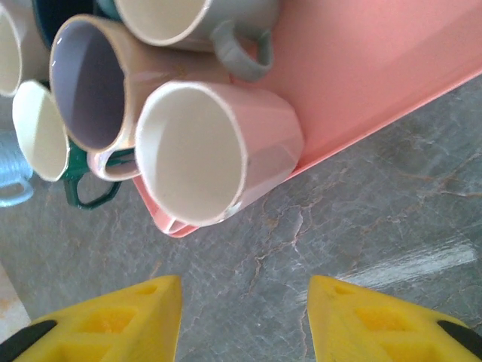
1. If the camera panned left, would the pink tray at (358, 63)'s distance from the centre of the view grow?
Yes
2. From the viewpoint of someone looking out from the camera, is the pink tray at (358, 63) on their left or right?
Right
